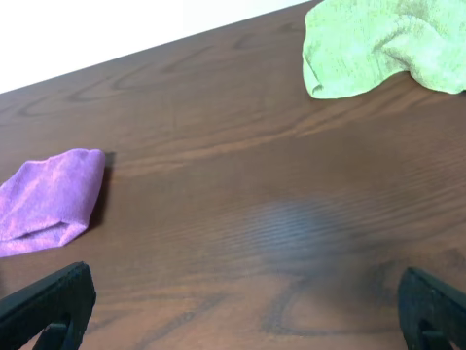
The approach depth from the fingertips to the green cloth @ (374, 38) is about 38.0 cm.
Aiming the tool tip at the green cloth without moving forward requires 17.1 cm to the right and 6.2 cm up.
